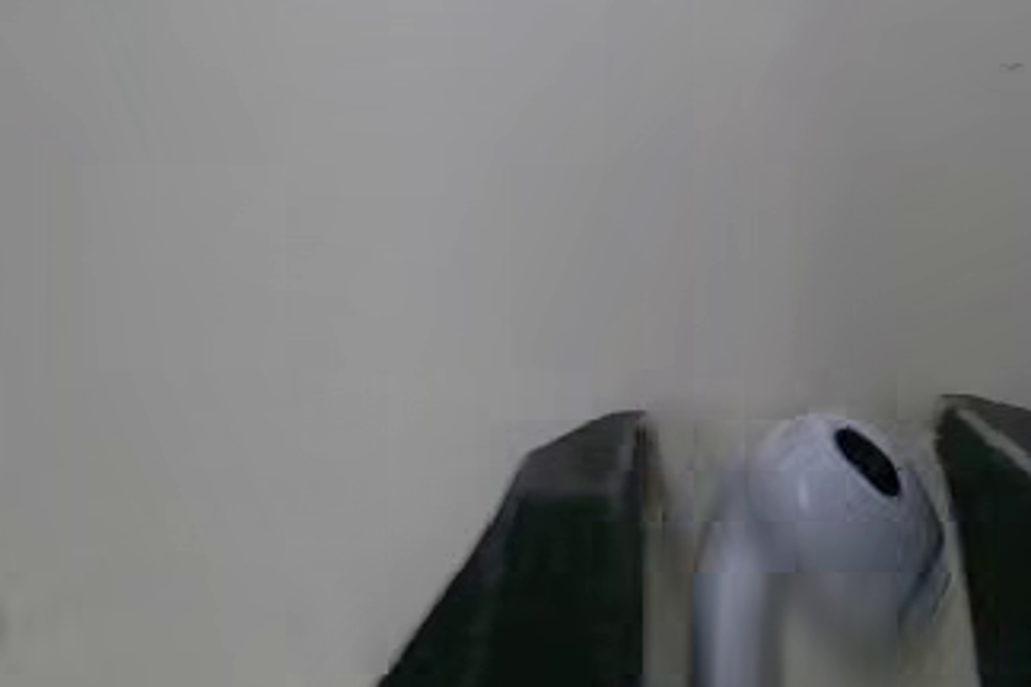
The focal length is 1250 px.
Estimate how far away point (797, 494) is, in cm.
9.7
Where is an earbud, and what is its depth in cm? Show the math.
Location: (825, 516)
Edges: (691, 677), (908, 467)
Apparent size = √((908 − 691)² + (677 − 467)²) = 302 px
Physical size ≈ 2.3 cm
Distance = focal length × physical size / apparent size = 1250 × 2.3 / 302 = 9.5 cm
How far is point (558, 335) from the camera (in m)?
0.103
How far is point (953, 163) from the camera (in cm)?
10.1
